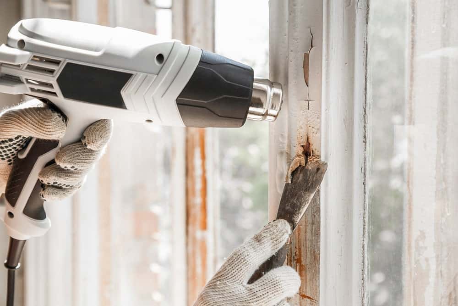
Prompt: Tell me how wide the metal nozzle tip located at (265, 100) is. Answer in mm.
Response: approx. 34 millimetres

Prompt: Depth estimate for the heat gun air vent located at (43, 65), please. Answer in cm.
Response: approx. 47 centimetres

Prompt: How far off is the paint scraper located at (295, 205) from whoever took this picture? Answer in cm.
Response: approx. 47 centimetres

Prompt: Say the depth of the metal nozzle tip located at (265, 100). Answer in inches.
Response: approx. 19 inches

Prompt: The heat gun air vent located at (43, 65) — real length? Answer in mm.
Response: approx. 26 millimetres

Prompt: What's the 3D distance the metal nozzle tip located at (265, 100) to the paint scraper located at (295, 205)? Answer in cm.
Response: approx. 9 centimetres

